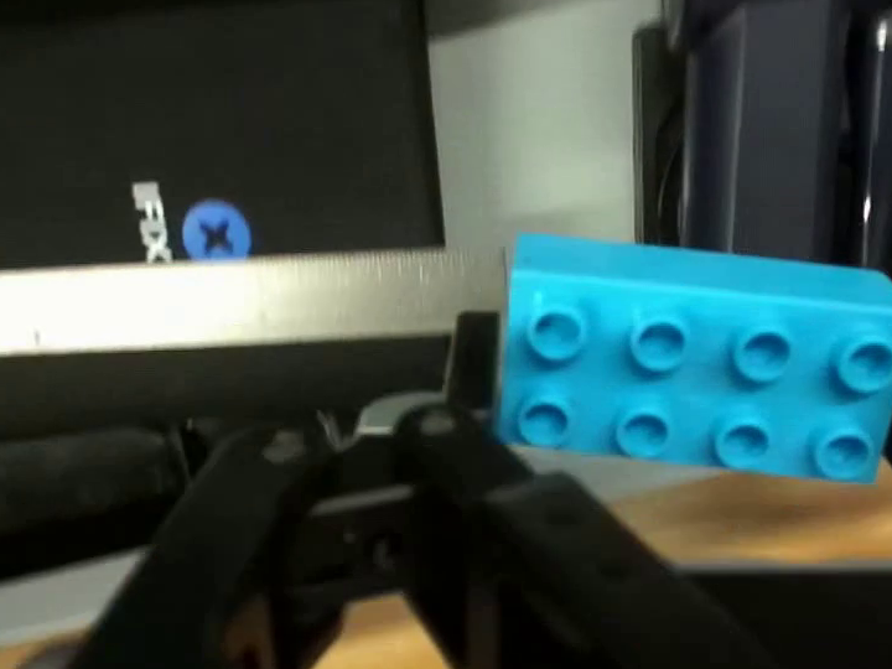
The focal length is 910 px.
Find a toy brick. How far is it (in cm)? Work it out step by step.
Pixel: (701, 366)
Edge pixels: (696, 465), (719, 253)
Size in pixels = sqrt((719 - 696)**2 + (465 - 253)**2) = 213 px
Real size ~ 3.6 cm
Depth = focal length * real size / size in pixels = 910 * 3.6 / 213 = 15.4 cm
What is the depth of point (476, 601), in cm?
10.3
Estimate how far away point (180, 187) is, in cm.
27.8
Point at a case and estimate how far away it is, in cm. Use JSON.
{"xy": [100, 93], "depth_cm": 27.1}
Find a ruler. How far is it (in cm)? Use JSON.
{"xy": [310, 300], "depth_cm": 28.3}
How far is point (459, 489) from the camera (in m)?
0.103
